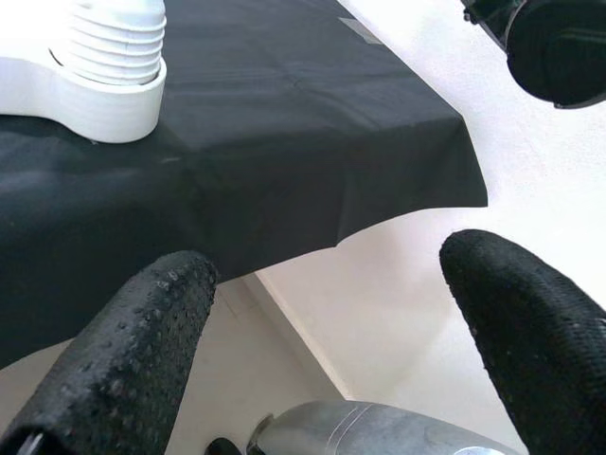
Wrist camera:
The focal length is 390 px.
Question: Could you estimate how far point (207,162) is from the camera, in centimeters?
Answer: 29.4 centimeters

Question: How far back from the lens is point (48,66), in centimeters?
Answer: 21.7 centimeters

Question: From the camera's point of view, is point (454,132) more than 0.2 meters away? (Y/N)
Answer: Y

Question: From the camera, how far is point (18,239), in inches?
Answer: 8.8 inches

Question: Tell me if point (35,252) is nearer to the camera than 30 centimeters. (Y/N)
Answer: Y

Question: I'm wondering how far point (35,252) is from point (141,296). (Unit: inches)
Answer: 8.4 inches

